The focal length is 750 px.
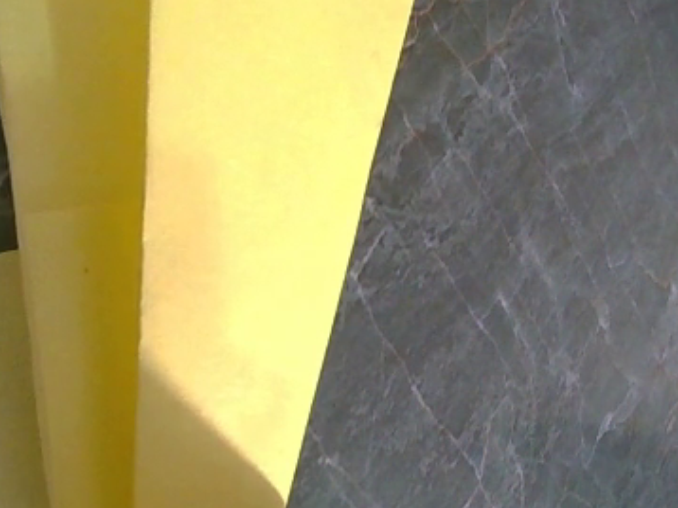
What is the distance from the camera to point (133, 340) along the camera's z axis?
0.08 metres

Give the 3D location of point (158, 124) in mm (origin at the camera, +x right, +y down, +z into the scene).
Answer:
(-20, -14, 84)

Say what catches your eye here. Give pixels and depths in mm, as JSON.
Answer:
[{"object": "paper", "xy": [266, 143], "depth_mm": 95}]

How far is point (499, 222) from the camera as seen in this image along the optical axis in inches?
5.12

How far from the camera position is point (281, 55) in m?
0.10

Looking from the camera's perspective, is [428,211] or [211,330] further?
[428,211]

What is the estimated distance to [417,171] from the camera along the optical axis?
11.6 centimetres

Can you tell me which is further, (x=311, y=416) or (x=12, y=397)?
(x=311, y=416)

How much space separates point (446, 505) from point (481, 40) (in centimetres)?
7.7

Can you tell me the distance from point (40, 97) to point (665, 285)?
5.85 inches

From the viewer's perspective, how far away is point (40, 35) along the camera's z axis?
0.247 feet

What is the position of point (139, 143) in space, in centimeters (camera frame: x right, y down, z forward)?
(-2.2, -1.2, 8.2)

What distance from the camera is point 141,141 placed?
82 mm

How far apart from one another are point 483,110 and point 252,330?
6.1cm

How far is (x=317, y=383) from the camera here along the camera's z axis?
98 mm

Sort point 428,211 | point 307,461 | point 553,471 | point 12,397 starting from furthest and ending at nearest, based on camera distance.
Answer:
point 553,471
point 428,211
point 307,461
point 12,397

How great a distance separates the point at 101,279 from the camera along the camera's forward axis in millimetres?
78
